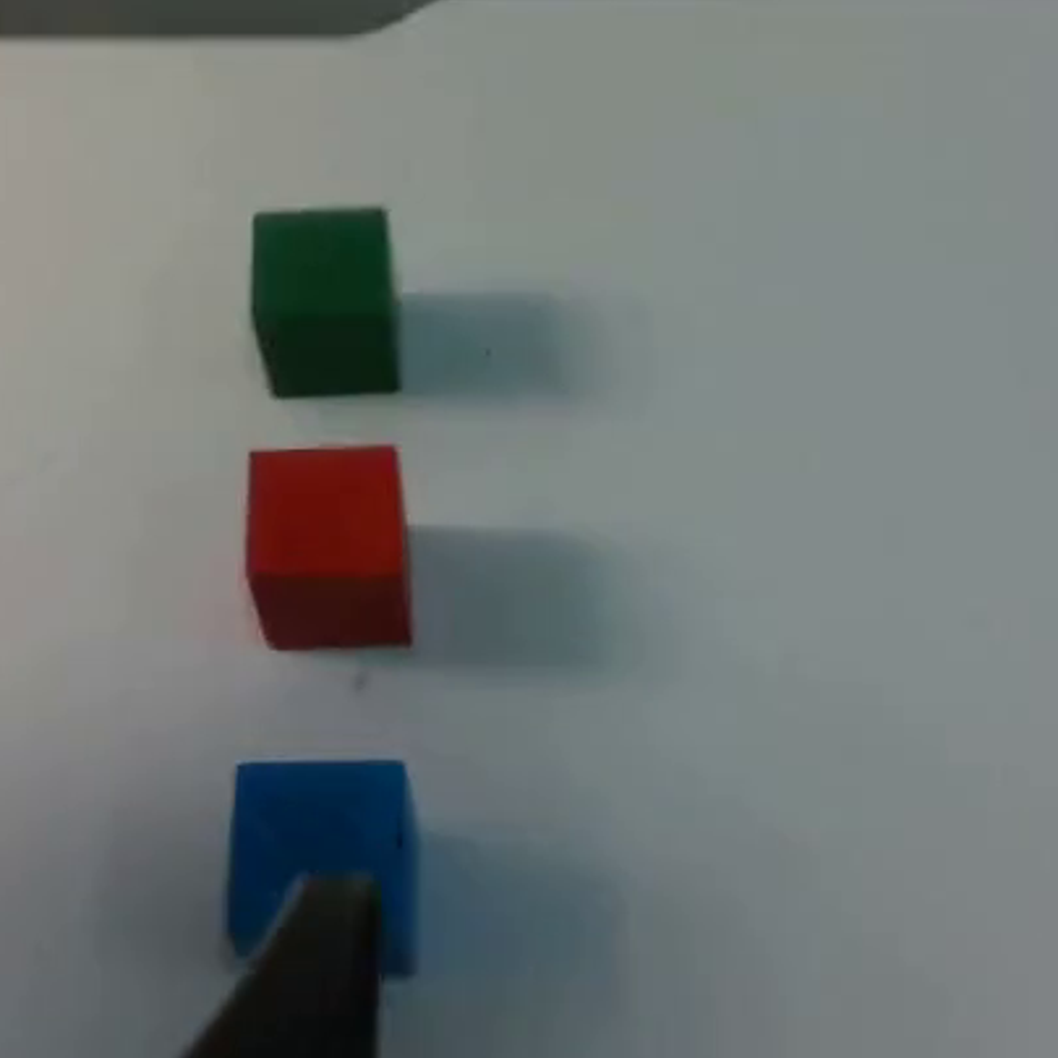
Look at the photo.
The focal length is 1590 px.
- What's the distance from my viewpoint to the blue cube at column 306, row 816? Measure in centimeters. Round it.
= 45
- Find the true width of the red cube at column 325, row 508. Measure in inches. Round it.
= 2
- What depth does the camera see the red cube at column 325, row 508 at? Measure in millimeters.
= 507
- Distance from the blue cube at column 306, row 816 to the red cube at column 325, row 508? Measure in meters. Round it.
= 0.11
